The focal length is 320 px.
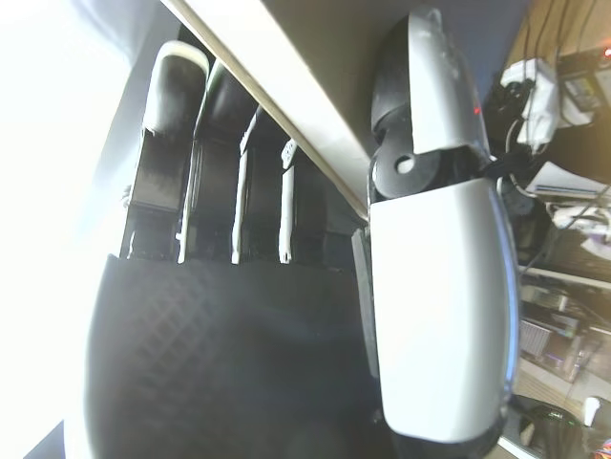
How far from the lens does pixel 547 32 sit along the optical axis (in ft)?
2.14

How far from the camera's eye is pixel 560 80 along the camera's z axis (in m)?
0.63

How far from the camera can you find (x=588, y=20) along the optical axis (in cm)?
57.4

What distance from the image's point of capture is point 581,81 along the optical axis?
60.0 cm

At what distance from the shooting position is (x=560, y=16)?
62.9cm

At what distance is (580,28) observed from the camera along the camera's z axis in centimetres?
58.6

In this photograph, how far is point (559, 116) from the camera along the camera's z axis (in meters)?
0.72

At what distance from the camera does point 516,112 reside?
777 mm

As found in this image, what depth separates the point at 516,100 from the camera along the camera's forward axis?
75.4cm
